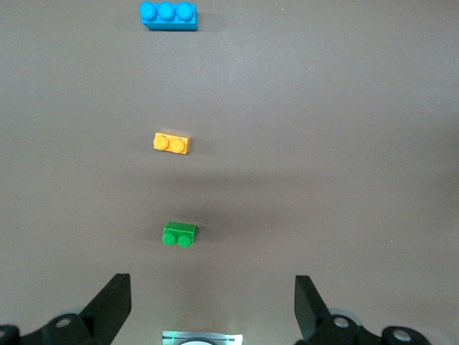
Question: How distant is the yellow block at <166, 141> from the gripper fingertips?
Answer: roughly 0.403 metres

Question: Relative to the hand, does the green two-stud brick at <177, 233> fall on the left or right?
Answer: left

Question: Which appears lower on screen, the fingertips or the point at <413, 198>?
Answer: the fingertips

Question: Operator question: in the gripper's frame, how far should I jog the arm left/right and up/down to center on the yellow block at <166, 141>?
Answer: left by 0.114 metres, then up by 0.094 metres

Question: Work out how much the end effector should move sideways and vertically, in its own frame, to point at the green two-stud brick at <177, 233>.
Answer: left by 0.102 metres, then down by 0.092 metres

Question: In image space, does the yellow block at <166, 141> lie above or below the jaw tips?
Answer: above

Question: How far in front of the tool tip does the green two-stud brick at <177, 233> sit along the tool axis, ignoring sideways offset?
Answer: roughly 0.403 metres

